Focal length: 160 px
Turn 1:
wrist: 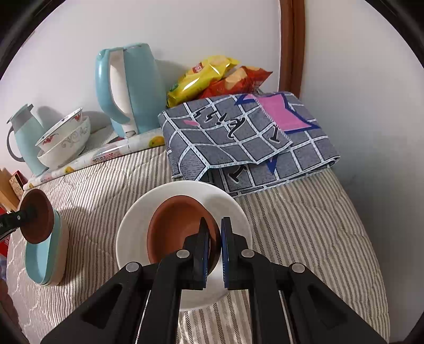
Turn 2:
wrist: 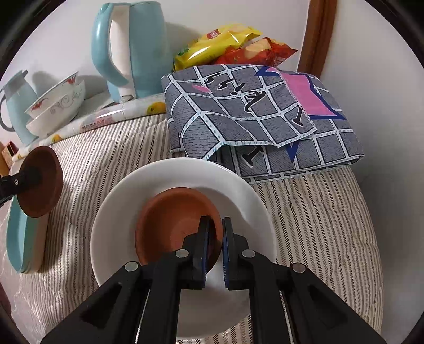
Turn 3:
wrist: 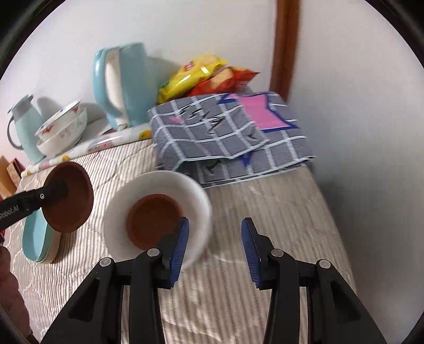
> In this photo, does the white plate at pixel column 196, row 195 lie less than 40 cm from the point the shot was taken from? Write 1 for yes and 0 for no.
1
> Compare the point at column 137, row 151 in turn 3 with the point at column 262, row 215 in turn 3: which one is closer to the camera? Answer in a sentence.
Of the point at column 262, row 215 in turn 3 and the point at column 137, row 151 in turn 3, the one nearer the lens is the point at column 262, row 215 in turn 3.
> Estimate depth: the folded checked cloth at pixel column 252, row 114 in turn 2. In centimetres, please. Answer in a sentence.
The folded checked cloth at pixel column 252, row 114 in turn 2 has a depth from the camera of 18.4 cm.
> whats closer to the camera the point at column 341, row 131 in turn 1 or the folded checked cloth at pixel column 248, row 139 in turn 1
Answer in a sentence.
Out of the point at column 341, row 131 in turn 1 and the folded checked cloth at pixel column 248, row 139 in turn 1, closest to the camera is the folded checked cloth at pixel column 248, row 139 in turn 1.
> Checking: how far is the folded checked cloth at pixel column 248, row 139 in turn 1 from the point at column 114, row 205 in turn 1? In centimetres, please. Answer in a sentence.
In the real scene, the folded checked cloth at pixel column 248, row 139 in turn 1 and the point at column 114, row 205 in turn 1 are separated by 23.6 cm, point to point.
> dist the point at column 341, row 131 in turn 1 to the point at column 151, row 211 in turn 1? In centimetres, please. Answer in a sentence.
The point at column 151, row 211 in turn 1 lies at a distance from the point at column 341, row 131 in turn 1 of about 42.6 cm.
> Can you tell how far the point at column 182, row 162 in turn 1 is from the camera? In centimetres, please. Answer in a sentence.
The estimated depth of the point at column 182, row 162 in turn 1 from the camera is 19.4 cm.
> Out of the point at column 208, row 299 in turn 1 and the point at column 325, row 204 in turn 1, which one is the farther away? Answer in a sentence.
Between the point at column 208, row 299 in turn 1 and the point at column 325, row 204 in turn 1, the object deeper in the scene is the point at column 325, row 204 in turn 1.
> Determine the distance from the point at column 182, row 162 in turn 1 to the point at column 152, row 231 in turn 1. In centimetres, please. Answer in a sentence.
Between the point at column 182, row 162 in turn 1 and the point at column 152, row 231 in turn 1, the distance is 9.9 cm.
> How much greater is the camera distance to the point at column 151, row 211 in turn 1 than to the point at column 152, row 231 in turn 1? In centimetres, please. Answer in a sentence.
The point at column 151, row 211 in turn 1 is more remote from the camera than the point at column 152, row 231 in turn 1 by 4.2 cm.
